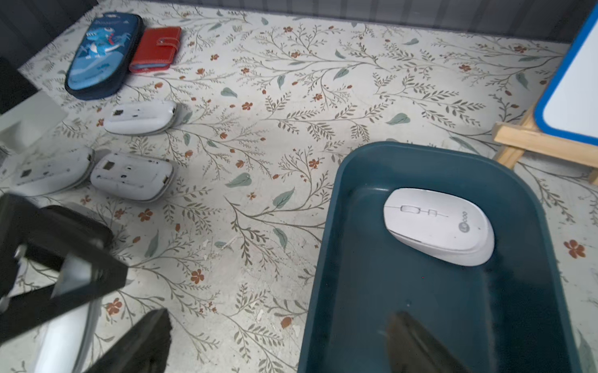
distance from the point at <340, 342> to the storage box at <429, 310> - 3.3 in
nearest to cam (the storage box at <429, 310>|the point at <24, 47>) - The storage box at <429, 310>
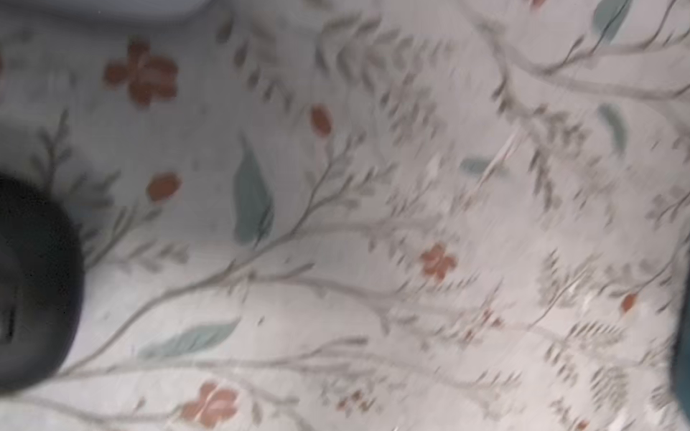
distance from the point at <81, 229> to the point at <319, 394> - 3.3 in
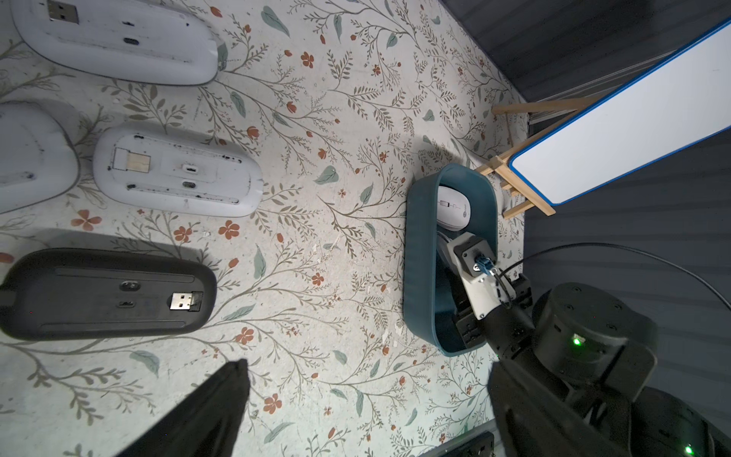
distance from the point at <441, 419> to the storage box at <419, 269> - 10.1 in
